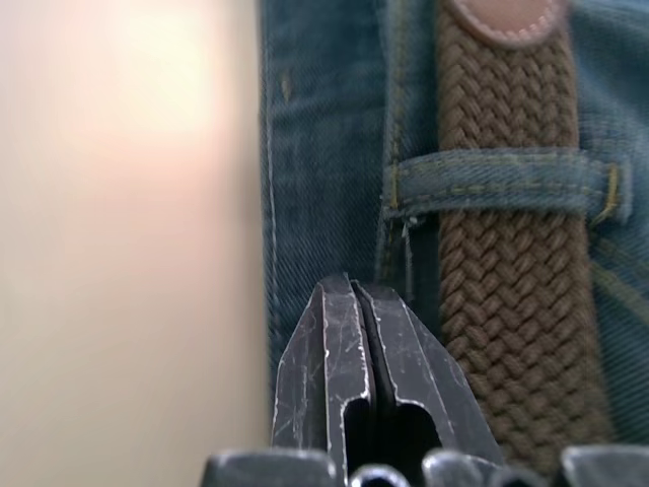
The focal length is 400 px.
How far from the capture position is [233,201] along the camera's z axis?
0.347 ft

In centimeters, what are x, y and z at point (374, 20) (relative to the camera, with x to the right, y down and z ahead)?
(1.4, -6.4, 11.3)

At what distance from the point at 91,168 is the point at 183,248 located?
0.120ft

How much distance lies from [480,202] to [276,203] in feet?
0.167

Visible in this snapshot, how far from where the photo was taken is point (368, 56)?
11.2 centimetres

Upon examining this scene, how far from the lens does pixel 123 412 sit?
91mm

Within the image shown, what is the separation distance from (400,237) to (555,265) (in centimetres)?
3.5

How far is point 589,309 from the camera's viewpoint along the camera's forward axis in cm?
8.7

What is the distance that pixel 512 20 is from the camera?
0.097m

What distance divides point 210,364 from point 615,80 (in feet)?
0.436

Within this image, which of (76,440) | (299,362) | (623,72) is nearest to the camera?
(299,362)

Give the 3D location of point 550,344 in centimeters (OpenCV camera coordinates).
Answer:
(4.7, 2.1, 8.3)

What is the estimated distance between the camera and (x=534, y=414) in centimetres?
7.9

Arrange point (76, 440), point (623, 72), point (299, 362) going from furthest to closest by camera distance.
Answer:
point (623, 72) → point (76, 440) → point (299, 362)

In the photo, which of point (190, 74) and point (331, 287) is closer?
point (331, 287)

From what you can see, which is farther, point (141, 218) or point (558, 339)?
point (141, 218)

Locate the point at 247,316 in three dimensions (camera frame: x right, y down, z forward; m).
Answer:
(-0.019, 0.018, 0.097)

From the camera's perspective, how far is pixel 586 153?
9.7 cm

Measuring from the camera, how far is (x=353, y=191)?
10.6 cm

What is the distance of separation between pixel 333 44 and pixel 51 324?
10.7 cm

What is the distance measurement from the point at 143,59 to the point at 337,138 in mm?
66

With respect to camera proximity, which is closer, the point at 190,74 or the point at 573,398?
the point at 573,398

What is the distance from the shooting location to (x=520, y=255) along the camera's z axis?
0.288 ft
